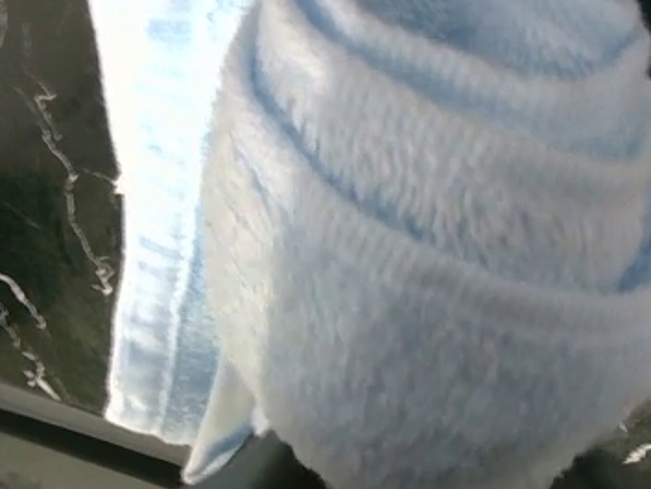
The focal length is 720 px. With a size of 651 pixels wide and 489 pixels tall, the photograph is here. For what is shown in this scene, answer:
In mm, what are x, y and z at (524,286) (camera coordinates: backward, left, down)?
(-88, -25, 5)

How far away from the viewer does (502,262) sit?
0.088 m

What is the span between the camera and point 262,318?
10.4cm

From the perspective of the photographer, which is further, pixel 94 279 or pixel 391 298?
pixel 94 279

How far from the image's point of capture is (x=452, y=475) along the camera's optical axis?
0.101 meters

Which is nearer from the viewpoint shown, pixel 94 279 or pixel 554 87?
pixel 554 87

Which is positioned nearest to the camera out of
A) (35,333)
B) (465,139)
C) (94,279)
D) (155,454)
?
(465,139)

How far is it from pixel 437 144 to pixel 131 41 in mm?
72

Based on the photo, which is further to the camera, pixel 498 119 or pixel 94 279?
pixel 94 279

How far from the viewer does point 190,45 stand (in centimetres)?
13.3

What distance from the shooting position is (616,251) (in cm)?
8.9

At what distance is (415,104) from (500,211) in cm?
1.6

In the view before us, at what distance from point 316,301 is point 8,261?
16.1cm

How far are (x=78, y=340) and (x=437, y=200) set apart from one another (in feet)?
0.617

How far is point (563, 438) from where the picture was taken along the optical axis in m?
0.099

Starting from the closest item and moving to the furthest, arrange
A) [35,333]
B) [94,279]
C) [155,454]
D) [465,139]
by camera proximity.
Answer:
[465,139]
[94,279]
[35,333]
[155,454]

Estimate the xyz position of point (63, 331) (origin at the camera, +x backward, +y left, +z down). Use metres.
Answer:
(-0.245, 0.083, 0.029)

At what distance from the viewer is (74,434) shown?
30.7cm

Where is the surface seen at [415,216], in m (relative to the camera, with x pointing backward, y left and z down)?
(-0.088, -0.011, -0.003)

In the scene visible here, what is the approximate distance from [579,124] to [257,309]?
0.050 metres

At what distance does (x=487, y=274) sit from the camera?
8.8 centimetres

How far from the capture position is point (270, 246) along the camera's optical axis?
9.9 centimetres
